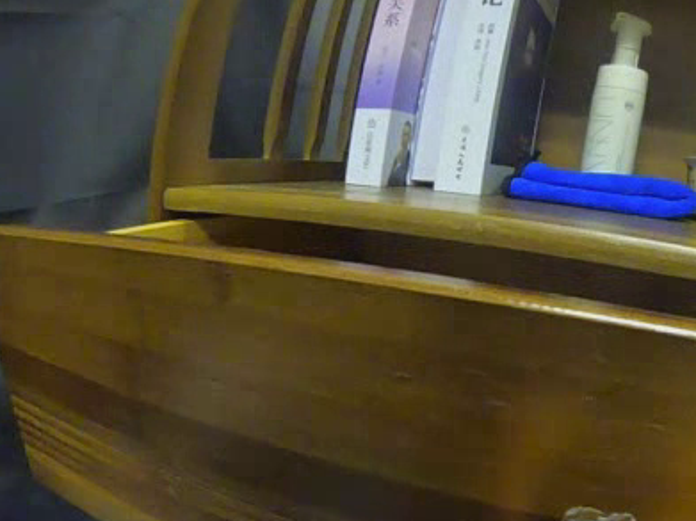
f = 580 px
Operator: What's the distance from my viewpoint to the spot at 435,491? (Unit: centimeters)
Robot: 14.5 centimeters
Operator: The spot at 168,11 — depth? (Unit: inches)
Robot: 34.8 inches
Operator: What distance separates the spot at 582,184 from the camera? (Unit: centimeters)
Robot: 38.8 centimeters
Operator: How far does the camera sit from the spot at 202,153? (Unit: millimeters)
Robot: 356 millimeters
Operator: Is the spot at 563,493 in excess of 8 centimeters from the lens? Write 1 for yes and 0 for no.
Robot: 1
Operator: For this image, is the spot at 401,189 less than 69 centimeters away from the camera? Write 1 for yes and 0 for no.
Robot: 1
